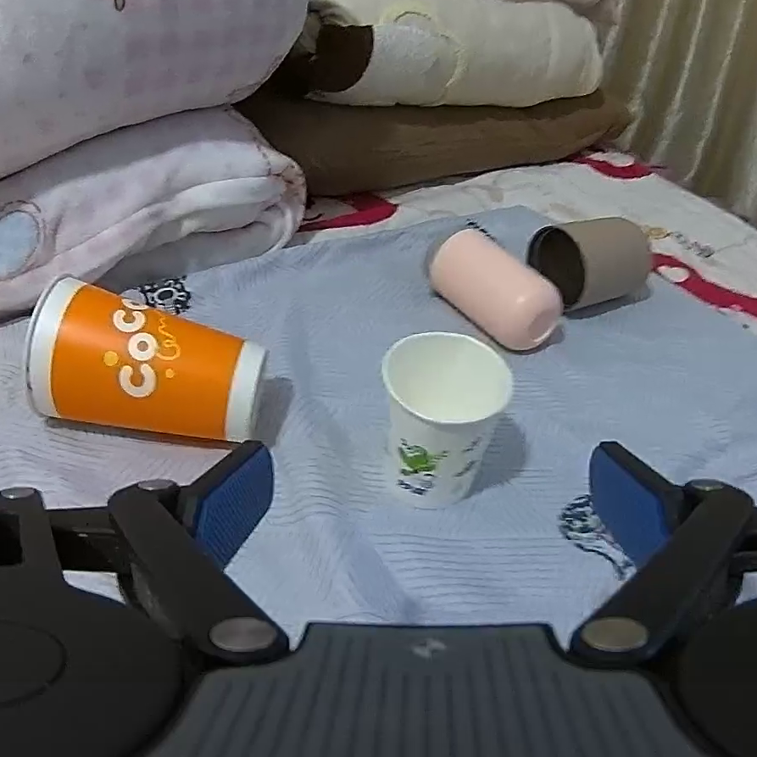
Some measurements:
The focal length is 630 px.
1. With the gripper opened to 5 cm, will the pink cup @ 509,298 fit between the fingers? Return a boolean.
false
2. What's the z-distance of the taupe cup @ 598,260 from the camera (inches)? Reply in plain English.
The z-distance from the camera to the taupe cup @ 598,260 is 20.7 in.
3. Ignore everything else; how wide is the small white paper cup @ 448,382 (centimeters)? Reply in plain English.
A gripper closing on the small white paper cup @ 448,382 needs an opening of about 5.2 cm.
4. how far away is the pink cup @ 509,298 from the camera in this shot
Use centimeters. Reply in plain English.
The z-distance from the camera to the pink cup @ 509,298 is 47.6 cm.
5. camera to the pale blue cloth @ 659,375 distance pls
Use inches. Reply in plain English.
The camera sees the pale blue cloth @ 659,375 at a depth of 19.6 in.
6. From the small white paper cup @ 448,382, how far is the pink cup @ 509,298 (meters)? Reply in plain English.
The actual distance between the small white paper cup @ 448,382 and the pink cup @ 509,298 is close to 0.145 m.
